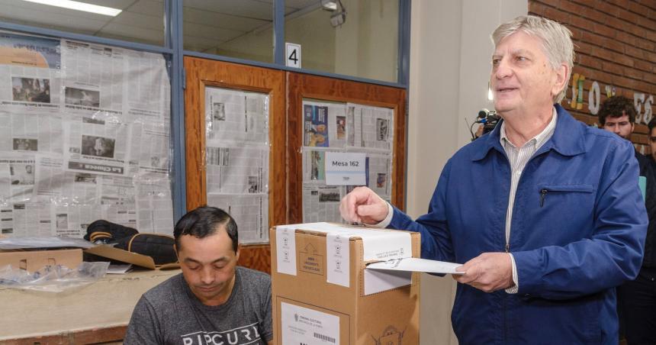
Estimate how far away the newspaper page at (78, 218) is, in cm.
238.9
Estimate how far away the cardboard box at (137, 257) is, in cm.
183.2
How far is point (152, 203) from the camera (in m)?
2.598
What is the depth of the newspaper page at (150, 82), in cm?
256.4
